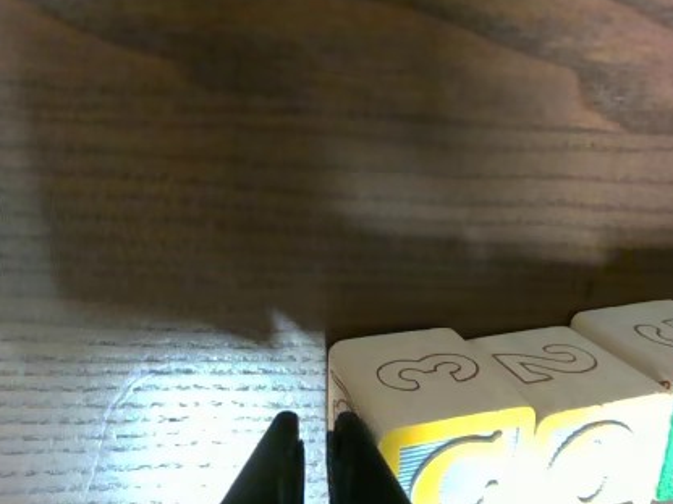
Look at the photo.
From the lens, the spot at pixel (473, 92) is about 10.6 centimeters away.
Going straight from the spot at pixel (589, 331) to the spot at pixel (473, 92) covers 6.0 centimeters.
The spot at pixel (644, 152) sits 12.0 centimeters from the camera.
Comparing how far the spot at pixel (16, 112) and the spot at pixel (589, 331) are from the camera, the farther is the spot at pixel (589, 331).
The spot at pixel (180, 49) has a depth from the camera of 9.0 centimeters.
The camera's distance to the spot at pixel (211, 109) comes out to 9.4 centimeters.
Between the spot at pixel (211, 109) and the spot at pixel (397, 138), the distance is 3.6 centimeters.
